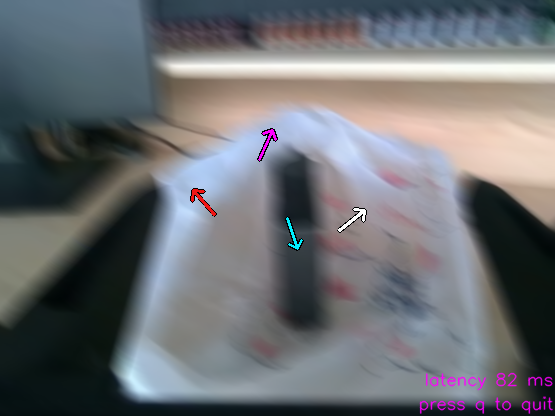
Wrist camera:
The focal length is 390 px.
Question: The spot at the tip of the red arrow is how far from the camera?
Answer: 27 cm.

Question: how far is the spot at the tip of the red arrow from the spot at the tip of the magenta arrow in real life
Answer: 10 cm.

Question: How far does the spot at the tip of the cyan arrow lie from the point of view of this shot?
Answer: 27 cm.

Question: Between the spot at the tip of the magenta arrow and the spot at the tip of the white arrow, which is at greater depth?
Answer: The spot at the tip of the white arrow.

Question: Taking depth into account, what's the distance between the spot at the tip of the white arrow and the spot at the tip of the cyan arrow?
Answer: 14 cm.

